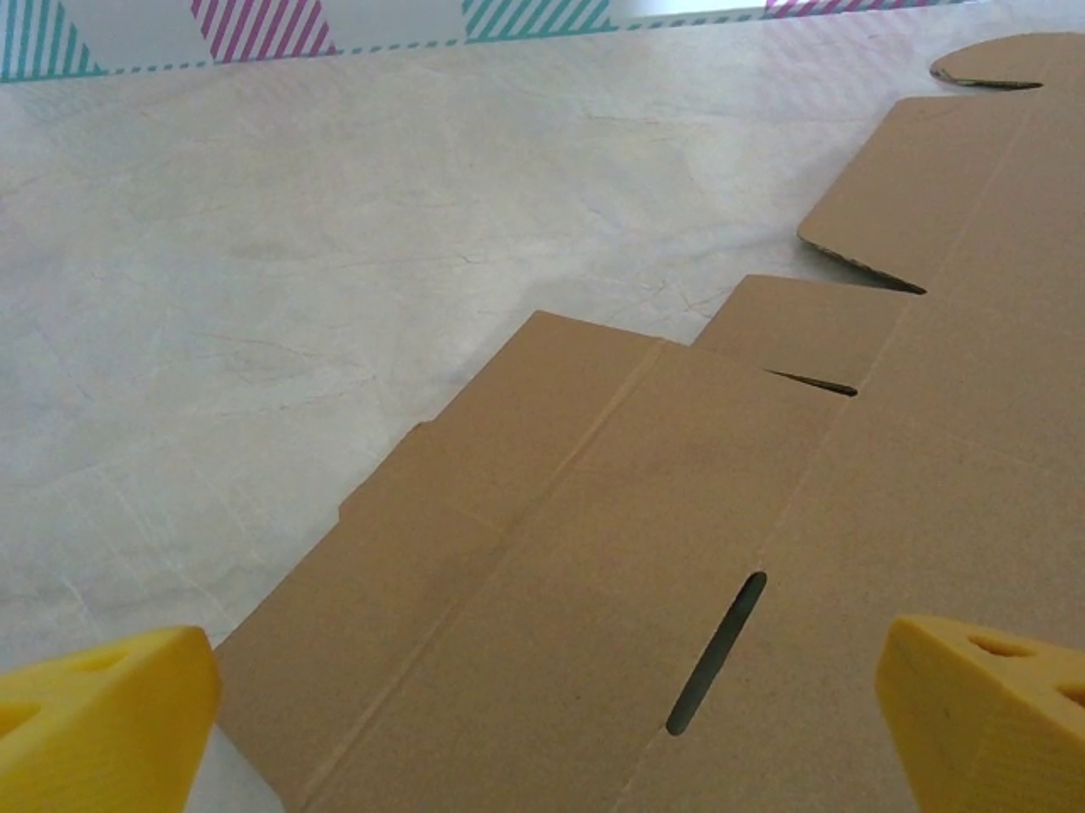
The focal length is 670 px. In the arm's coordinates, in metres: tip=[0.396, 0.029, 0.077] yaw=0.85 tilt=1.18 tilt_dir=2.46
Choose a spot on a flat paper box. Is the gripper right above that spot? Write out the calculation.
Flat paper box: at (678, 508)
Where the gripper would land: (572, 752)
Offset right in the image ≈ 0.028 m
Offset up in the image ≈ 0.053 m
Image right, in the arm's axes = (cos(yaw), sin(yaw)) = (cos(0.85), sin(0.85)) = (0.660, 0.751)
Image up, in the arm's axes = (-sin(yaw), cos(yaw)) = (-0.751, 0.660)
Move = offset right · image right + offset up · image up = 0.028 · (0.660, 0.751) + 0.053 · (-0.751, 0.660) = (-0.021, 0.056) m
Goal = tip + move = (0.396, 0.029) + (-0.021, 0.056) = (0.375, 0.085) m
Length of the move = √((-0.021)² + 0.056²) = 0.060 m
Lined up (within 0.02 m)? 0.060 ≥ 0.02, so no
